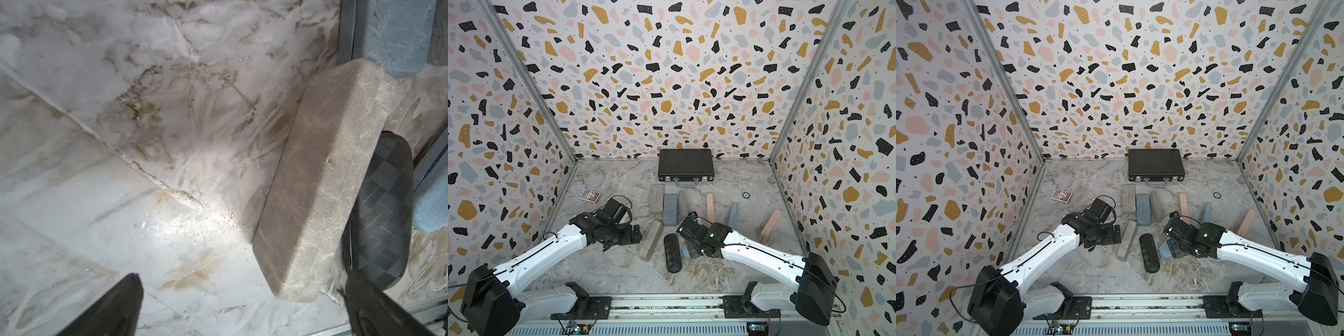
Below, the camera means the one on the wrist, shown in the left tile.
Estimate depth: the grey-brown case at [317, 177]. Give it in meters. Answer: 0.135 m or so.
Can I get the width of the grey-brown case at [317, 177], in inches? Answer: About 2.5 in.
